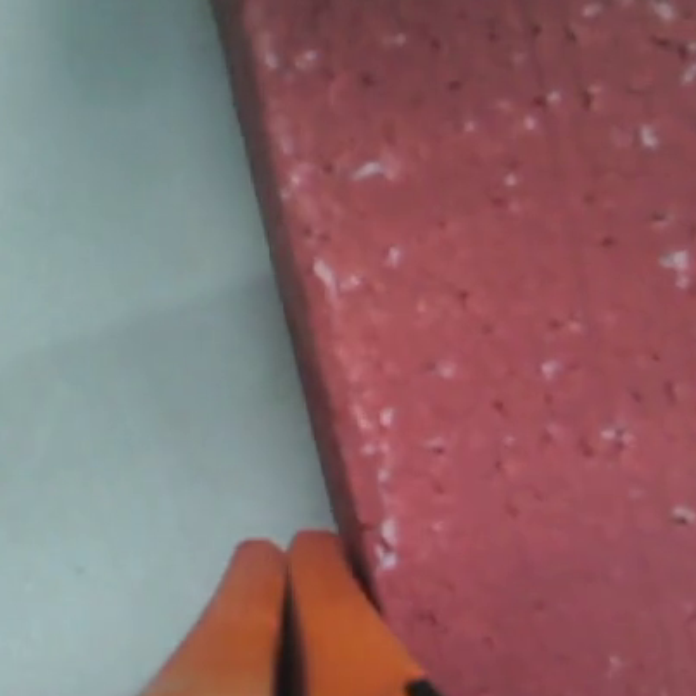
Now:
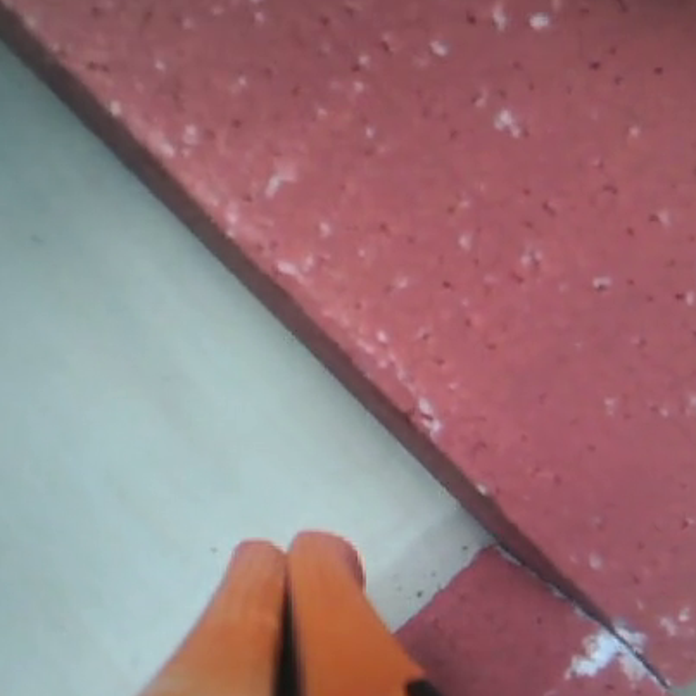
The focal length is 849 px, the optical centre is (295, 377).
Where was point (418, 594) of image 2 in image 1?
out of view
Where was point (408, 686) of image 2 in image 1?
on the gripper
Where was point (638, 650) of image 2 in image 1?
out of view
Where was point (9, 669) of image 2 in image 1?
out of view
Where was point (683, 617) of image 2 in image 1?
out of view
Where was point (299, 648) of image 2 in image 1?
on the gripper
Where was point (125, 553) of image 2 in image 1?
out of view
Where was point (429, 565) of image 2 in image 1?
out of view
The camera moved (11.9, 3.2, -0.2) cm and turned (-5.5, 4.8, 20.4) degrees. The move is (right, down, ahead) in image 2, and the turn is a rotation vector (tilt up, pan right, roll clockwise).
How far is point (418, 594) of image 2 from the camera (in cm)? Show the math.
Same point in image 1: out of view, so can't triangulate
Depth by eye ≈ 18.8 cm
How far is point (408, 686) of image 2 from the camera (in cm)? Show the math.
Same point in image 1: it moves with the camera, so can't triangulate
Depth by eye ≈ 8.1 cm
